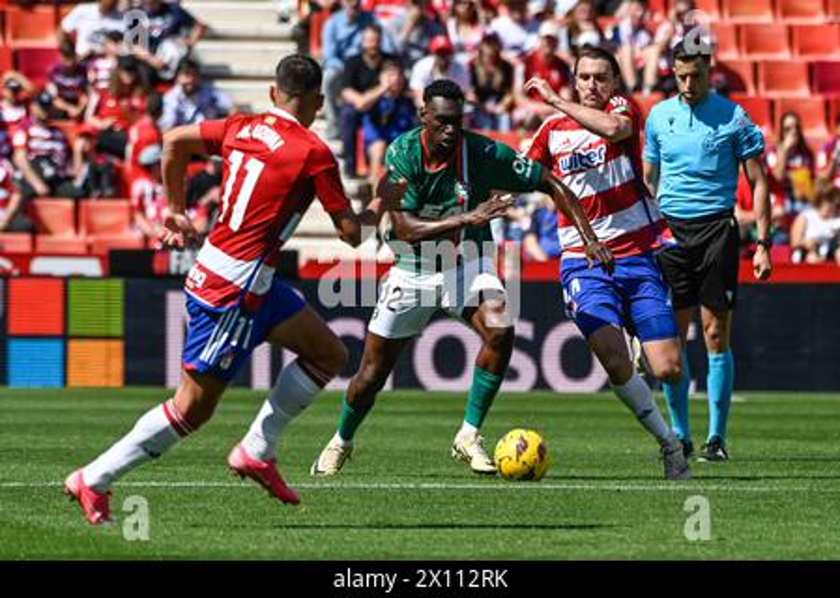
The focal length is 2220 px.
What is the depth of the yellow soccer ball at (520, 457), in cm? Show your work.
Edges: (493, 454), (547, 454)
Physical size ~ 31.0 cm
Apparent size = 547 - 493 = 54 px
Depth = focal length * physical size / apparent size = 2220 * 31.0 / 54 = 1274.4 cm
